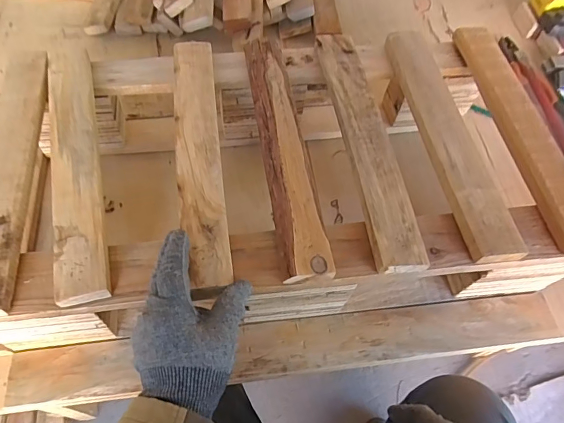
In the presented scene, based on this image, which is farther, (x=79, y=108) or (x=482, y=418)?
(x=482, y=418)

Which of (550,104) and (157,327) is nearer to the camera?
(157,327)

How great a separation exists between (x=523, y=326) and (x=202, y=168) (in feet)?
1.434

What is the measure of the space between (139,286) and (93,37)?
0.582 m

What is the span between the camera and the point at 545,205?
1.533 feet

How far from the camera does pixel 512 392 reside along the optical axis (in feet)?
3.547

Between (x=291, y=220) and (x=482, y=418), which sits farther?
(x=482, y=418)

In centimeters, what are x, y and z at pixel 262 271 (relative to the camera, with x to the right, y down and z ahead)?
(-2.1, 6.2, 39.7)

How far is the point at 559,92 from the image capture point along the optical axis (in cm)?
73.1

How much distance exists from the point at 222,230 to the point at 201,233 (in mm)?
21

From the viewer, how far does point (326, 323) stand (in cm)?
48.3

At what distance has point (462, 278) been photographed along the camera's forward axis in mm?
501

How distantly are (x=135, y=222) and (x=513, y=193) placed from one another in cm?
55.8

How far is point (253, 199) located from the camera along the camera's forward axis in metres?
0.587

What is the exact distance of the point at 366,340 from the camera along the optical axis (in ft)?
1.567

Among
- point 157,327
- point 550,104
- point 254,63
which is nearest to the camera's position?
point 157,327

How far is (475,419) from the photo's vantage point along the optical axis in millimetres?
556

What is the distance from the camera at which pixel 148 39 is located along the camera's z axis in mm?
764

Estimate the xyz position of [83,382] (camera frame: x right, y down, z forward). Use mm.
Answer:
(-221, 190, 412)

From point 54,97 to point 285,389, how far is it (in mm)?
845

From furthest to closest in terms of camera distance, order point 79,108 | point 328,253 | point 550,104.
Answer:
1. point 550,104
2. point 79,108
3. point 328,253

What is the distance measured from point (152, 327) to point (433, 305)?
1.171 ft

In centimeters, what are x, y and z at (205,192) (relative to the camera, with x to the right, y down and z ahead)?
(-8.2, -1.9, 41.9)
